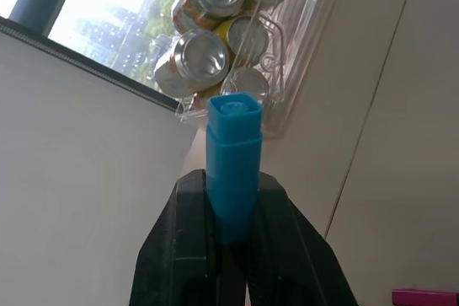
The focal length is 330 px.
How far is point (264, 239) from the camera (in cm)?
6.4
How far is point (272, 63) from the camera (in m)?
0.338
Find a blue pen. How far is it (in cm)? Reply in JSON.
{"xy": [233, 160], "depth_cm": 6.7}
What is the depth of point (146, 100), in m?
0.666
